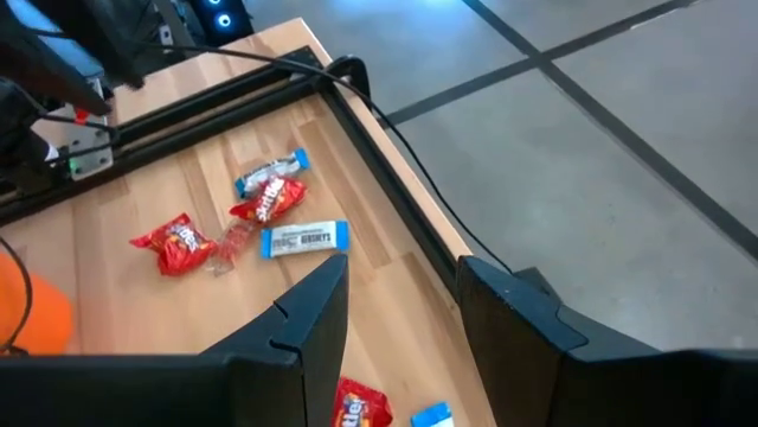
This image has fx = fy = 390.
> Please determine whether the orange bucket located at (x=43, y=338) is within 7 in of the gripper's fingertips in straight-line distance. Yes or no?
no
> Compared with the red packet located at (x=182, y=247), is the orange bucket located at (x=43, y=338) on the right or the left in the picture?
left
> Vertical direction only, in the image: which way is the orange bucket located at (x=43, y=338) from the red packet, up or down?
down
